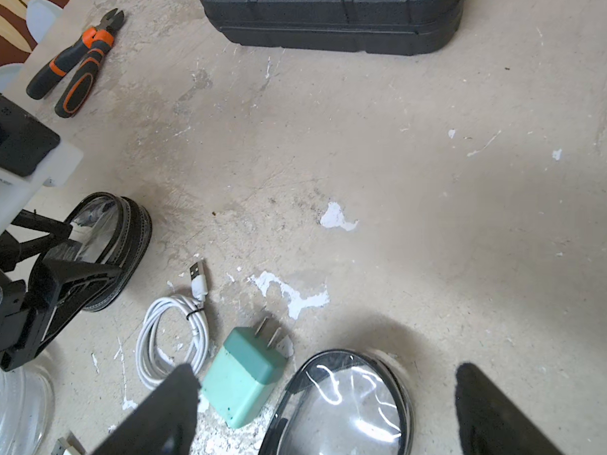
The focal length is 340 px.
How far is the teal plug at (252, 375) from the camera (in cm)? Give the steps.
Actual size ≈ 4.4 cm
Edge pixels: (217, 354), (273, 387)
Size in pixels = √((273 - 217)² + (387 - 354)²) = 65 px
Distance = focal length × actual size / size in pixels = 340 × 4.4 / 65 = 23.0 cm
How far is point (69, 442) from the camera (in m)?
0.277
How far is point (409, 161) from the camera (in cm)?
27.0
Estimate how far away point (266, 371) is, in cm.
22.3
